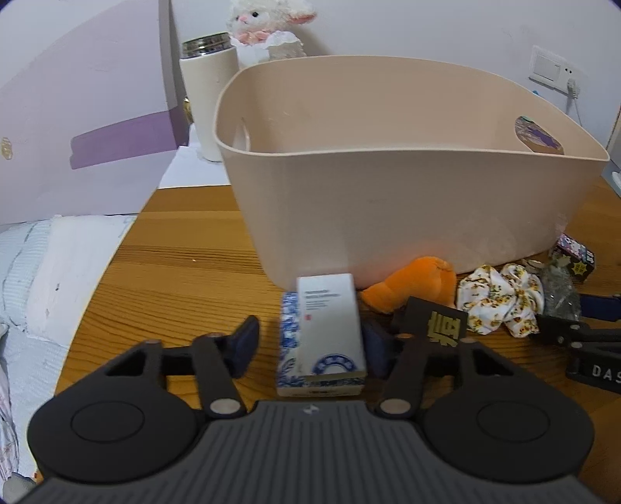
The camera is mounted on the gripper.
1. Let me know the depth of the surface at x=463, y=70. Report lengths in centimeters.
24.6
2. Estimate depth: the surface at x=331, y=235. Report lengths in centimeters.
14.3
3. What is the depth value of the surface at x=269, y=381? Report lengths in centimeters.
16.3
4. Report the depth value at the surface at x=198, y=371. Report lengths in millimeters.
74
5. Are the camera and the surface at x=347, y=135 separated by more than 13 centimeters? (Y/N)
Y
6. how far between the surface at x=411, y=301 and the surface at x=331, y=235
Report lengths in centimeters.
6.3
